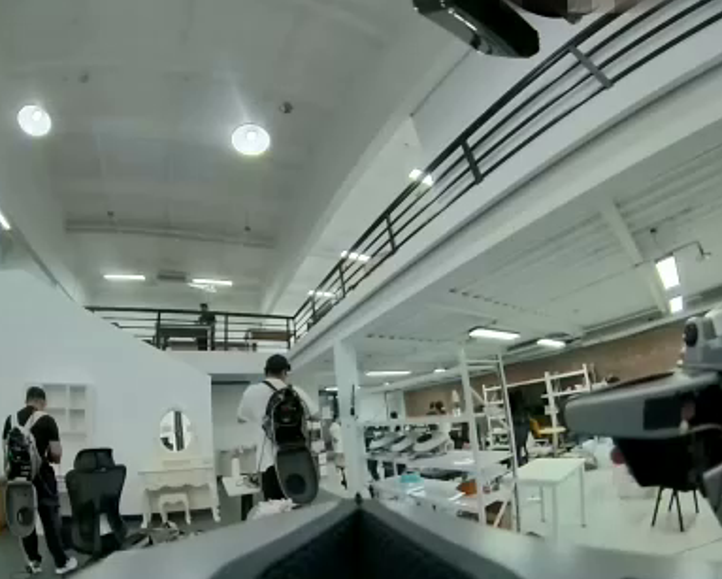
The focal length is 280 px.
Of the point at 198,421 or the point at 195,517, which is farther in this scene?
the point at 198,421

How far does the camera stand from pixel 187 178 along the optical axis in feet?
17.307

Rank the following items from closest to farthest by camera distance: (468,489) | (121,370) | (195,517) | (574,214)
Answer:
1. (574,214)
2. (468,489)
3. (195,517)
4. (121,370)

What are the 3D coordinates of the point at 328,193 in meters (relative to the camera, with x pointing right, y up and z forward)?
(-0.571, 1.757, 5.239)

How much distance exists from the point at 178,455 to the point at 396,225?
4.367 meters

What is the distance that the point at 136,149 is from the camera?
14.166 feet

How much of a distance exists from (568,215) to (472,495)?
2.523 m

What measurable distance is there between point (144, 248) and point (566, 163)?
334.92 inches

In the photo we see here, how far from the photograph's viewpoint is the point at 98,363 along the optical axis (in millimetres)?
3005

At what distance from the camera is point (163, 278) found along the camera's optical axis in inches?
296.73

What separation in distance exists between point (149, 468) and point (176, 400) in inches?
40.90

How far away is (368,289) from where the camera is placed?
3.401 metres

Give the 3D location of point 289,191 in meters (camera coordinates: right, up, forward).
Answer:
(-1.536, 2.175, 6.233)

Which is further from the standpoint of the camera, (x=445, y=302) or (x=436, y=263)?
(x=445, y=302)

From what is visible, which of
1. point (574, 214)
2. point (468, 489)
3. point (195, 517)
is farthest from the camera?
point (195, 517)

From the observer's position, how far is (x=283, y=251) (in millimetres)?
7411

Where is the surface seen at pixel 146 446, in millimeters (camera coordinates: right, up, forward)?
(-2965, -1958, 2908)

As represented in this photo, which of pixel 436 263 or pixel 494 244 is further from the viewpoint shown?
pixel 436 263

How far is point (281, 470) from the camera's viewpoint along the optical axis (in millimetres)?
1718

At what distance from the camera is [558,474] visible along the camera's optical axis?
1931mm

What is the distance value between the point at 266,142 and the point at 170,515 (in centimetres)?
534.0

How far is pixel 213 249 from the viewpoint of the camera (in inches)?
292.08

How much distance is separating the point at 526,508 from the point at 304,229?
637.5cm
